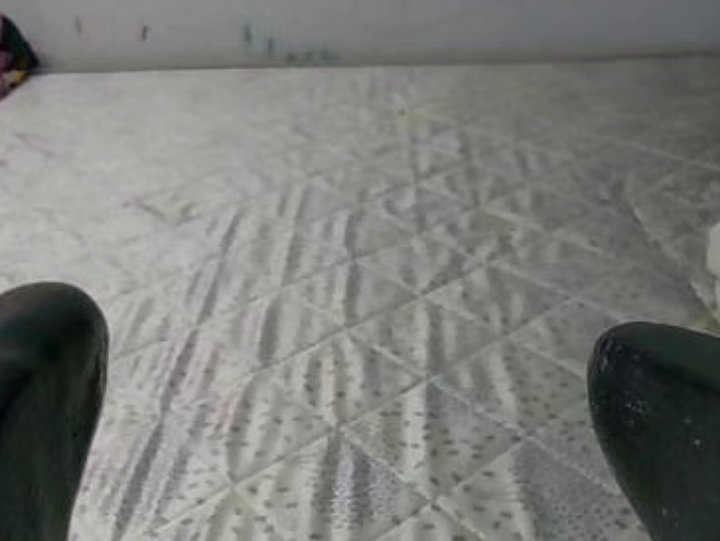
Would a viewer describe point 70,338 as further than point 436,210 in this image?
No

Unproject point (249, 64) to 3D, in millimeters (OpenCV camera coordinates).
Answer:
(-198, -367, 1424)

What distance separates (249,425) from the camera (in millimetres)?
622

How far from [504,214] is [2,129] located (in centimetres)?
77.6

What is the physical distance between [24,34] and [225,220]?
76.1 cm

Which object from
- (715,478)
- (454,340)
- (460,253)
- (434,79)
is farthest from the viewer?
(434,79)

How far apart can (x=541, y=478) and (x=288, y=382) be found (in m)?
0.22

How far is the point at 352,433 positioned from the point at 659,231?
45.4 cm

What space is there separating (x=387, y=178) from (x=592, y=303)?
33.4cm

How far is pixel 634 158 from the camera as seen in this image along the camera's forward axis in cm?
103.9

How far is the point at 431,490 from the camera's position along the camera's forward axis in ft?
1.85

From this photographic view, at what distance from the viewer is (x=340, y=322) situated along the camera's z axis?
740 millimetres

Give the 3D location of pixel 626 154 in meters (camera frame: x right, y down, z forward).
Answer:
(0.340, -0.147, 1.051)

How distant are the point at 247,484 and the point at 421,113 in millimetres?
755

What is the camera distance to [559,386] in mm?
662

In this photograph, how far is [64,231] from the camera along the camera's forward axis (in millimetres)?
905

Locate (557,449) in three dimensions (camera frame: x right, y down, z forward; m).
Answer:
(0.146, 0.133, 0.600)

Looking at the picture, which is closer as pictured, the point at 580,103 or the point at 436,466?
the point at 436,466

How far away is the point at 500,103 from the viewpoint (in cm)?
121.7

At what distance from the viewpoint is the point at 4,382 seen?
7.3 centimetres

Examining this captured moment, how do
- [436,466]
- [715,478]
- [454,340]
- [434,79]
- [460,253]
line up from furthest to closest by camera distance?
[434,79]
[460,253]
[454,340]
[436,466]
[715,478]

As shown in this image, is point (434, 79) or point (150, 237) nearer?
point (150, 237)

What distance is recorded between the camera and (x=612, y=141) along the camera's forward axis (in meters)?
1.09
